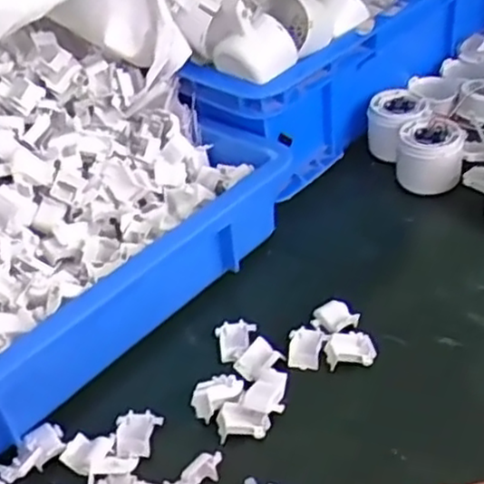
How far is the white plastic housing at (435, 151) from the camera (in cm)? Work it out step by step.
Edges: (431, 116), (431, 195)
Real size ≈ 7.4 cm
Apparent size = 195 − 116 = 79 px
Focal length ≈ 720 px
Depth = focal length × real size ÷ apparent size = 720 × 7.4 ÷ 79 = 67.4 cm
